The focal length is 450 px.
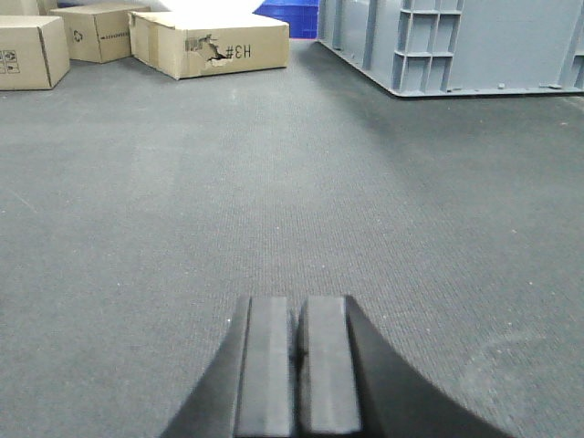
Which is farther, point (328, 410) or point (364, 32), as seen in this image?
point (364, 32)

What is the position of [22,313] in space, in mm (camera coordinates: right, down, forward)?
(-173, 70, 292)

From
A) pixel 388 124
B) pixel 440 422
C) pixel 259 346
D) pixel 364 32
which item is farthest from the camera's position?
pixel 364 32

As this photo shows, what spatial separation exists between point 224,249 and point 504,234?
236mm

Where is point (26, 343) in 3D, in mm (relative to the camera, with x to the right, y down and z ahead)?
(-157, 83, 270)

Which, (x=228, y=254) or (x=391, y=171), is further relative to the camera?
(x=391, y=171)

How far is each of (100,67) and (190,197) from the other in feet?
1.865

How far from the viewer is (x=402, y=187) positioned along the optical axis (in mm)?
463

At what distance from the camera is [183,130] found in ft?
1.945

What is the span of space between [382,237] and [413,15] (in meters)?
0.430

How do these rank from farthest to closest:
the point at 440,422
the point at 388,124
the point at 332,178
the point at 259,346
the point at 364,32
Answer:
the point at 364,32 > the point at 388,124 > the point at 332,178 > the point at 259,346 > the point at 440,422

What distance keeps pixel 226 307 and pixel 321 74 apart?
2.165 feet

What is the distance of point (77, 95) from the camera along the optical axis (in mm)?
708

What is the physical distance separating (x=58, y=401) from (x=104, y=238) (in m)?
0.156

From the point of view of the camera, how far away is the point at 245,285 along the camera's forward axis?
1.051 feet

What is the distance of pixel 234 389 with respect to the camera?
0.247 feet

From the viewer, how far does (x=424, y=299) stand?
31.0cm

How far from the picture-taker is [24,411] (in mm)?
230

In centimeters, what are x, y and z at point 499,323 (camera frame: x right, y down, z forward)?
(13.3, 7.6, 29.1)

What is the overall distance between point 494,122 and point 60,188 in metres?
0.559

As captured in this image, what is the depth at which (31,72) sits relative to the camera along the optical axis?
2.314 feet

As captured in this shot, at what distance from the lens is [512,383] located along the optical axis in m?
0.251

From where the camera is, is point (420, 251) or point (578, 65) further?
point (578, 65)
